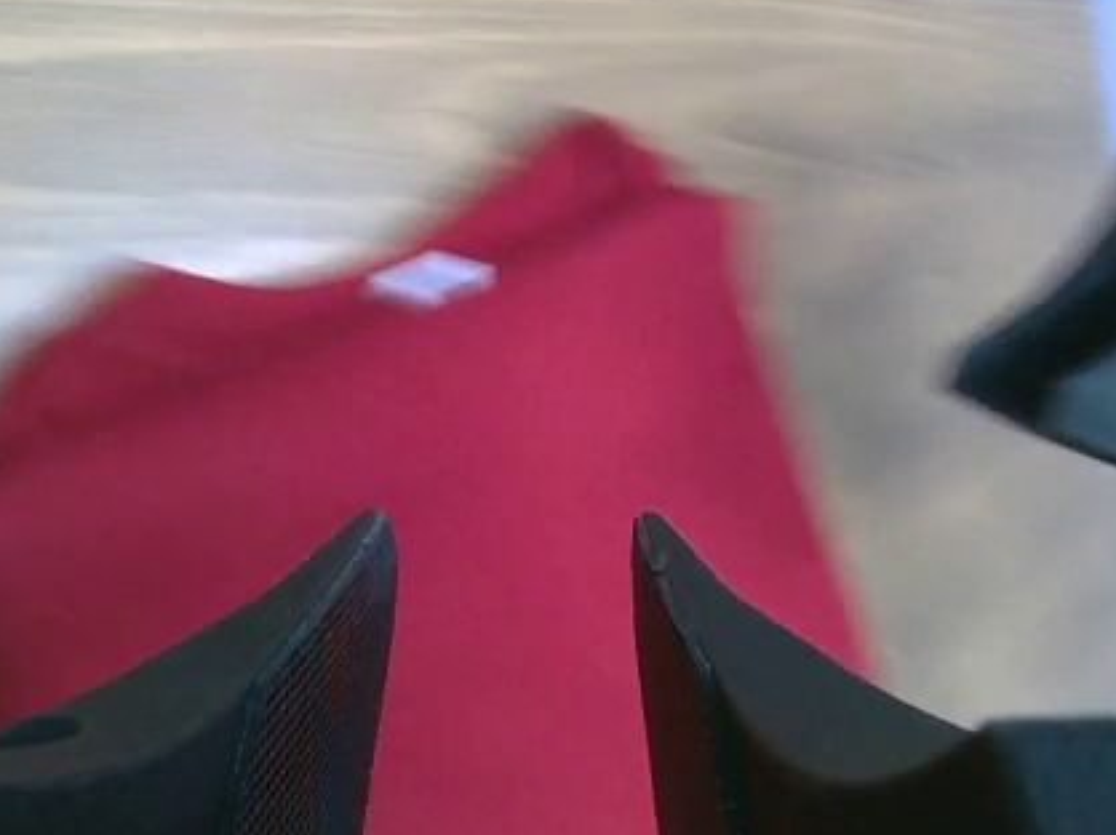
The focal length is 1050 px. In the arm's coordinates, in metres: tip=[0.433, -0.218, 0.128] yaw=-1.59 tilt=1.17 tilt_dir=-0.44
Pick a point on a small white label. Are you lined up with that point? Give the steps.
Small white label: at (428, 281)
Spot straight below the gripper: (205, 533)
Gap right in the picture ≈ 0.059 m
Gap up in the picture ≈ 0.064 m
Picture right, in the arm's axes = (cos(yaw), sin(yaw)) = (cos(-1.59), sin(-1.59)) = (-0.019, -1.000)
Picture up, in the arm's axes = (-sin(yaw), cos(yaw)) = (1.000, -0.019)
Move = gap right × picture right + gap up × picture up = 0.059 × (-0.019, -1.000) + 0.064 × (1.000, -0.019) = (0.063, -0.060) m
Target = tip + move = (0.433, -0.218) + (0.063, -0.060) = (0.496, -0.278) m
Length of the move = √(0.063² + (-0.060)²) = 0.087 m
Lined up (within 0.02 m)? 0.087 ≥ 0.02, so no
